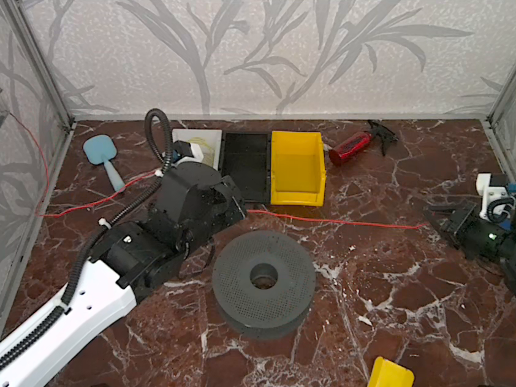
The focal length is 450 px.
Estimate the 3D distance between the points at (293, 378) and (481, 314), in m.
0.398
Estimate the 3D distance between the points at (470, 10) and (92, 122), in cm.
99.7
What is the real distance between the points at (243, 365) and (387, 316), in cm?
29.6
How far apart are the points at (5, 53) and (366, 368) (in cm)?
99.7
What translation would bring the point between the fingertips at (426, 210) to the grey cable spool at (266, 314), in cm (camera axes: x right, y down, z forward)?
-29.1, 19.0, 0.5
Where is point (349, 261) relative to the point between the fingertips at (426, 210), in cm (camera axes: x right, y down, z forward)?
-11.2, 12.6, 14.6
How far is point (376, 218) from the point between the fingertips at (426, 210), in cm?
23.3
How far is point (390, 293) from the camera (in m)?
0.921
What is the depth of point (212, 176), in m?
0.557
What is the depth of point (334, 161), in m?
1.132
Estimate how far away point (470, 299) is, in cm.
91.9
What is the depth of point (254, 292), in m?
0.859
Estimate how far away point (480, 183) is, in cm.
77.2
